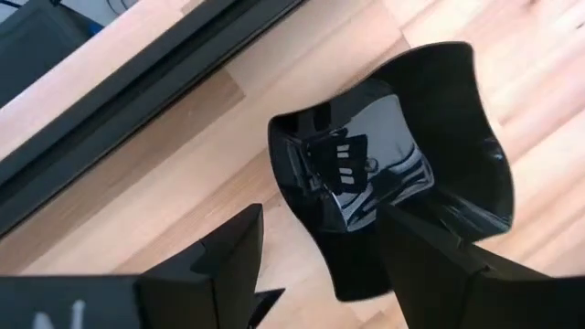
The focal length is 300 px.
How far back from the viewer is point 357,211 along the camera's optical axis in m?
0.114

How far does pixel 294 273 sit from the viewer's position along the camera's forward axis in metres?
0.152

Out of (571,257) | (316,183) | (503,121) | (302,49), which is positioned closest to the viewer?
(316,183)

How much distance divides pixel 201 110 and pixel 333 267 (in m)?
0.087

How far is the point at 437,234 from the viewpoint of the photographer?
0.258 ft

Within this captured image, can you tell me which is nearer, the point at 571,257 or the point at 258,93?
the point at 258,93

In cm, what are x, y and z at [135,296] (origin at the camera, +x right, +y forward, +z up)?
(-1.9, 3.5, -1.5)

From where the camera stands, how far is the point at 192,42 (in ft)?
0.365

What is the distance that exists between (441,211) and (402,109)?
0.046 meters

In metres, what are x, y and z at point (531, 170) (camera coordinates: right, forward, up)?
(0.129, 0.160, -0.002)

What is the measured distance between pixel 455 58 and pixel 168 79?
0.107 meters

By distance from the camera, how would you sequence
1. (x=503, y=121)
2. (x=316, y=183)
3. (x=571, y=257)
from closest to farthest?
(x=316, y=183) < (x=503, y=121) < (x=571, y=257)

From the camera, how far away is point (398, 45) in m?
0.137

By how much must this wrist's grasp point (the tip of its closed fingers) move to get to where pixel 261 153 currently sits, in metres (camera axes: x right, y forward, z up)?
(-0.025, 0.028, 0.026)

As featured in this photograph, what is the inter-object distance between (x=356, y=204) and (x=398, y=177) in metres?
0.019

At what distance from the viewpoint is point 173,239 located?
14.0 centimetres

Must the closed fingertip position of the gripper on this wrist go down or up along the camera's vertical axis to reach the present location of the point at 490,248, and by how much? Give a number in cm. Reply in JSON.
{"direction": "down", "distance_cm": 2.7}

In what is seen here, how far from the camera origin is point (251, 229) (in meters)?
0.085

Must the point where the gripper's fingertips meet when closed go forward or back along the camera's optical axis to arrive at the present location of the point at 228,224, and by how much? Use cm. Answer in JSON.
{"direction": "back", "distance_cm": 2.4}

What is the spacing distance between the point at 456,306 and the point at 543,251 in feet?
0.518

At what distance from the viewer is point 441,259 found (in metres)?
0.067

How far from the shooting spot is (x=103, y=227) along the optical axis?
0.134 m

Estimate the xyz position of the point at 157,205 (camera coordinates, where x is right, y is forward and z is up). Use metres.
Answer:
(-0.063, 0.136, -0.017)

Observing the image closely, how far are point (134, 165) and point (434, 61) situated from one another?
130mm

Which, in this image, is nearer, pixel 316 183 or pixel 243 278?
pixel 243 278

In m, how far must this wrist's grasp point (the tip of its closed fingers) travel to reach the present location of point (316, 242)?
0.012

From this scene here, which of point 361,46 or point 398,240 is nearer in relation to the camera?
point 398,240
